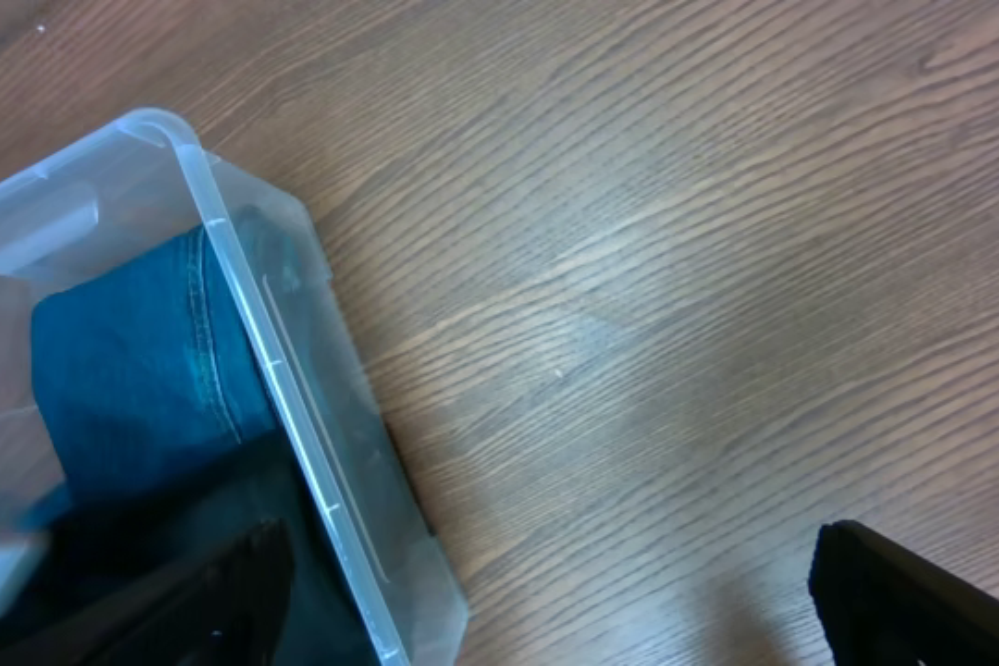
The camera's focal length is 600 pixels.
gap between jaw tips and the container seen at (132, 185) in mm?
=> 387 millimetres.
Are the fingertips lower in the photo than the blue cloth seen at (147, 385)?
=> Yes.
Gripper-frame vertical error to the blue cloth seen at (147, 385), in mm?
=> 120 millimetres down.
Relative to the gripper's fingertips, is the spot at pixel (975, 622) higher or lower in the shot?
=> Lower.
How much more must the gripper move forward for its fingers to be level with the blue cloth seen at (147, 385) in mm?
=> 260 millimetres.
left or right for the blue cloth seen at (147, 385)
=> Left.
